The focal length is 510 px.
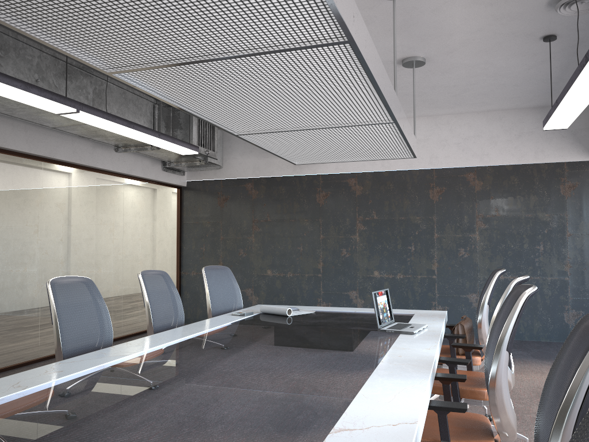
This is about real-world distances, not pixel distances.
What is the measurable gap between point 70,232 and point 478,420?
5595 mm

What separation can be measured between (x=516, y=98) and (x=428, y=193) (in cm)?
180

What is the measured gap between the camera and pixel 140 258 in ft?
26.2

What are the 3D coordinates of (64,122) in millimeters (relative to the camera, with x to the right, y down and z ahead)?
(-2437, -1040, 5409)

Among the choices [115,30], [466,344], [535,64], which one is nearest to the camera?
[115,30]

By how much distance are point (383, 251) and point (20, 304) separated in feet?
16.5

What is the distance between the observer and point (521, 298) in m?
2.29

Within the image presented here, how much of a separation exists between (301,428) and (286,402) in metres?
0.30

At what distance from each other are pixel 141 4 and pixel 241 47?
0.56 meters

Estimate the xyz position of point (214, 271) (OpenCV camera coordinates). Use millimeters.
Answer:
(-804, 514, 5150)

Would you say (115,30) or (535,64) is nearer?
(115,30)

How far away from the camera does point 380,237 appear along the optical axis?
315 inches

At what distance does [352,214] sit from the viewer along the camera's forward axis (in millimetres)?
8165

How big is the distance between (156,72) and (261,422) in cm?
194

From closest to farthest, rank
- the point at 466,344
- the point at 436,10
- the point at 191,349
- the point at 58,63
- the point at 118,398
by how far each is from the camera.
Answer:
the point at 118,398, the point at 191,349, the point at 466,344, the point at 436,10, the point at 58,63

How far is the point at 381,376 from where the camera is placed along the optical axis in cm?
238

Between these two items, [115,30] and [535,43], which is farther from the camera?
[535,43]

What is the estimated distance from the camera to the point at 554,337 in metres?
7.18

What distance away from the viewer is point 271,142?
4698 mm

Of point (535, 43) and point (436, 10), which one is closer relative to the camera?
point (436, 10)

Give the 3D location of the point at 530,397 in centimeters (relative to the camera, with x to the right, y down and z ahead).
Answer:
(210, 158, 454)

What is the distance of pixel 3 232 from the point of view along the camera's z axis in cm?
563

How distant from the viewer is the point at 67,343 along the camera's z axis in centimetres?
312
